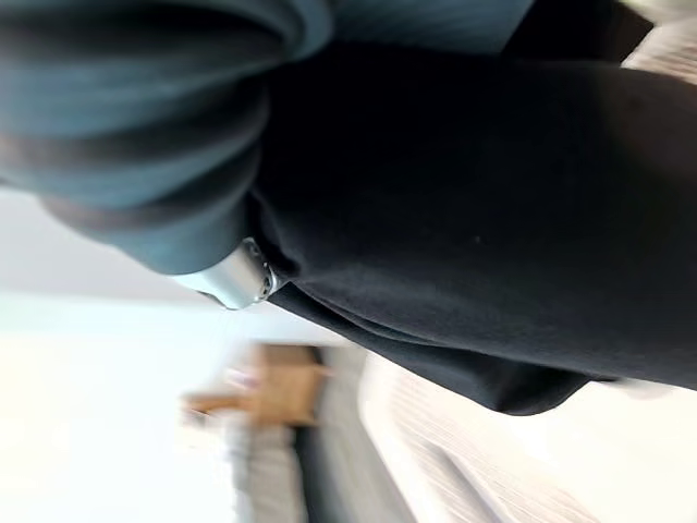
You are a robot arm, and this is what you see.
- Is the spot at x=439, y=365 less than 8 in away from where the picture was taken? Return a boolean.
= True
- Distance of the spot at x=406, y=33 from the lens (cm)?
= 6.7
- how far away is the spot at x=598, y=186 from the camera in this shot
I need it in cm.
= 7.2
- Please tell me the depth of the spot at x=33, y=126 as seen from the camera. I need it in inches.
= 1.9
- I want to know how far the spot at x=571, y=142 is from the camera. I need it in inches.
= 2.9
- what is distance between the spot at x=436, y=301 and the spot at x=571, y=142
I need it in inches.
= 1.8
